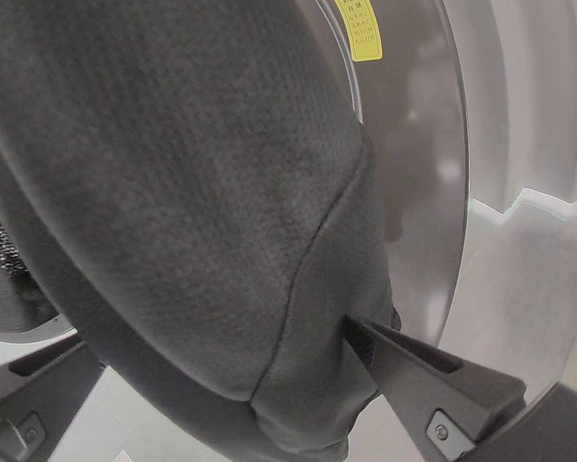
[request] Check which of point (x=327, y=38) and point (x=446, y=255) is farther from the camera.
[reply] point (x=446, y=255)
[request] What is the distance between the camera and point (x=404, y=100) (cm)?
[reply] 13.0
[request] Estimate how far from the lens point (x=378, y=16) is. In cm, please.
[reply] 10.1
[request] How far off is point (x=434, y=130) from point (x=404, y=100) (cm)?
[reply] 2.8
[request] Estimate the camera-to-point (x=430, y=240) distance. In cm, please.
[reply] 19.0
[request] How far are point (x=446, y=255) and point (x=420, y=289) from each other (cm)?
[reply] 5.1
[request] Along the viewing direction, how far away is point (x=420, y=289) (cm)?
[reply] 22.8
